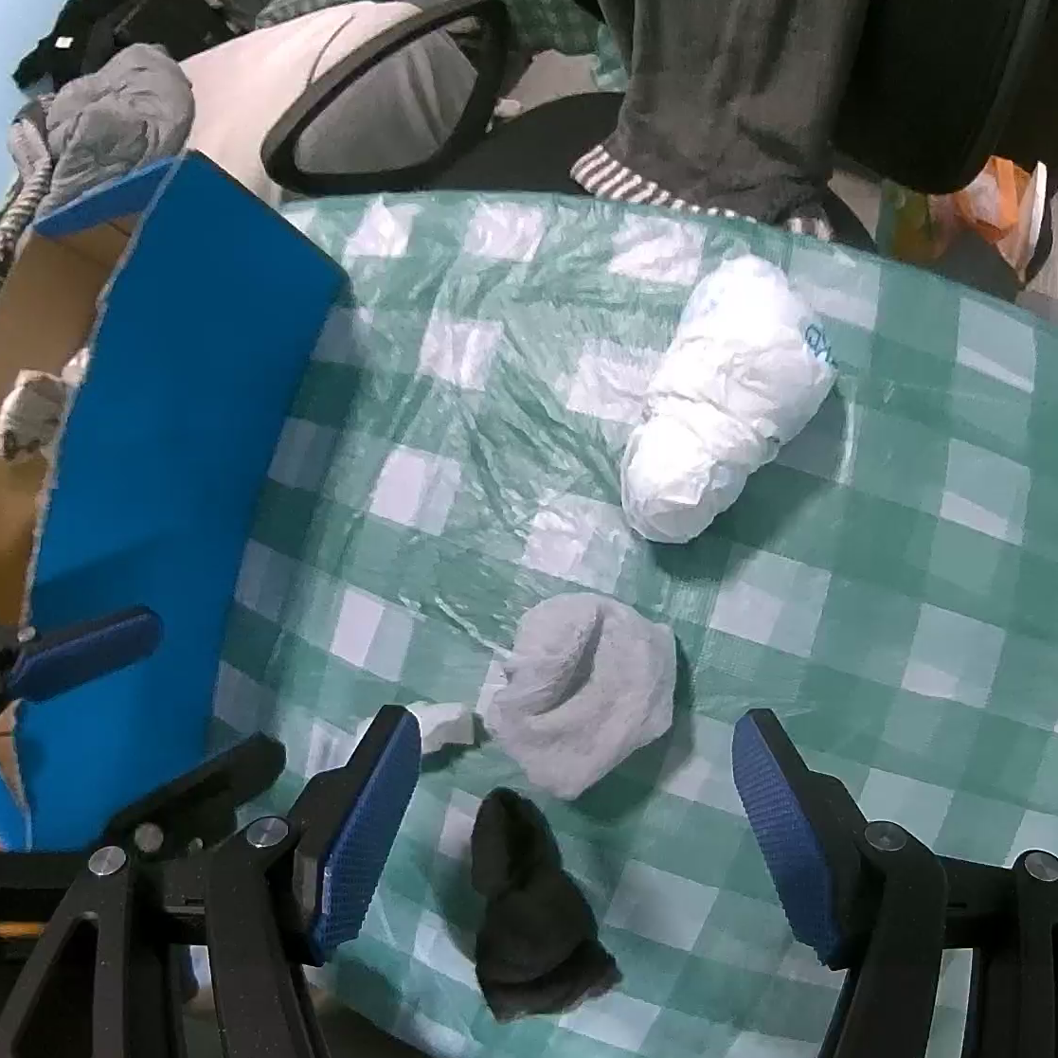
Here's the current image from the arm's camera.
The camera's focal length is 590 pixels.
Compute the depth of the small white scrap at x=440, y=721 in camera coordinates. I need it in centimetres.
19.8
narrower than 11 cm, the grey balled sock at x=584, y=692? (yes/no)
yes
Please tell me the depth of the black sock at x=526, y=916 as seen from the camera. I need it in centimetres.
16.6
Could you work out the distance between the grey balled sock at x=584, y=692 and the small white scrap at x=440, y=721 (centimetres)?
6.5
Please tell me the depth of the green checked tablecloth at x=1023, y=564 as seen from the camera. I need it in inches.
6.4
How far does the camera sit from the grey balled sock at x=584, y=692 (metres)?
0.161
